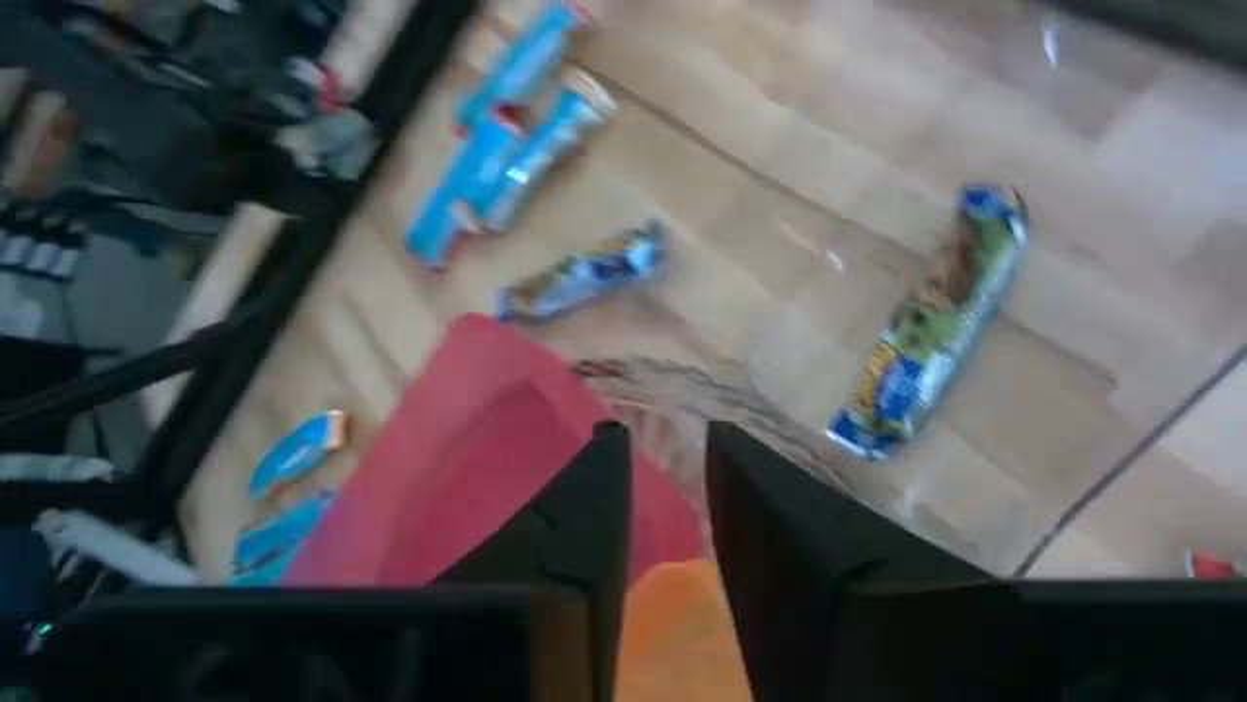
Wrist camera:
[request] Before the grasp: does the blue wrapper at (928, 340) fit within a 20 mm grip aperture?
[reply] Nope
[request] How long is the blue wrapper at (928, 340), measured along its longest visible side? Measure in mm.
[reply] I'd put the blue wrapper at (928, 340) at 131 mm.
